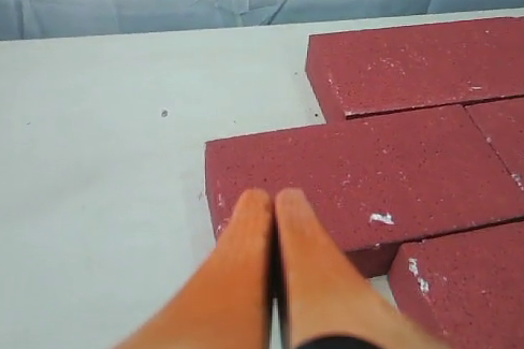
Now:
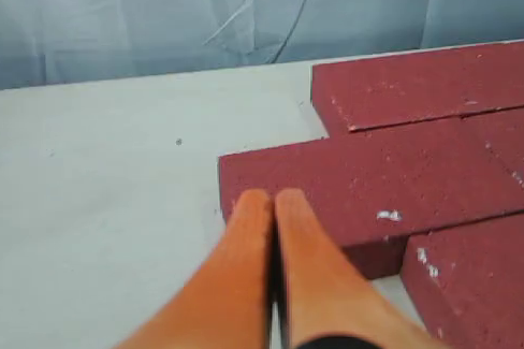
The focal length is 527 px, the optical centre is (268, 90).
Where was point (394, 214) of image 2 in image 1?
[387, 217]
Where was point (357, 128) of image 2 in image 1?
[353, 113]
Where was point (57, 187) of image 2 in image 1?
[34, 160]
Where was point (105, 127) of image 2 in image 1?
[87, 92]
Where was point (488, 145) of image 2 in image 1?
[488, 140]
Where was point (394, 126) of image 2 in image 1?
[393, 113]
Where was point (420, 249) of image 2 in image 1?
[411, 259]
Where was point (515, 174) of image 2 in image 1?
[515, 175]
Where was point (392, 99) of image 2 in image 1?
[392, 81]
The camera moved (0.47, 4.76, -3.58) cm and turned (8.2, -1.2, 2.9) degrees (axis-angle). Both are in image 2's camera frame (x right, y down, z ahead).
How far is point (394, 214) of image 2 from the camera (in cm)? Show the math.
Same point in image 1: (387, 217)
Lens distortion: small
Corrected for the turn = (387, 217) rotated by (-8.2, 1.2, -2.9) degrees = (413, 294)
Shift in y = 294 - 214 = 80 px
Pixels from centre = 294 - 90 = 204 px
Depth = (focal length * move down - pixels from centre * move ahead) / shift = (527 * 4.76 - 204 * (-3.58)) / 80 = (2508.52 - (-730.32)) / 80 = 3238.84 / 80 = 40.5 cm
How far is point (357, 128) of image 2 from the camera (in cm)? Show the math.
Same point in image 1: (353, 113)
Lens distortion: small
Corrected for the turn = (353, 113) rotated by (-8.2, 1.2, -2.9) degrees = (369, 185)
Shift in y = 185 - 128 = 57 px
Pixels from centre = 185 - 90 = 95 px
Depth = (focal length * move down - pixels from centre * move ahead) / shift = (527 * 4.76 - 95 * (-3.58)) / 57 = (2508.52 - (-340.1)) / 57 = 2848.62 / 57 = 50.0 cm
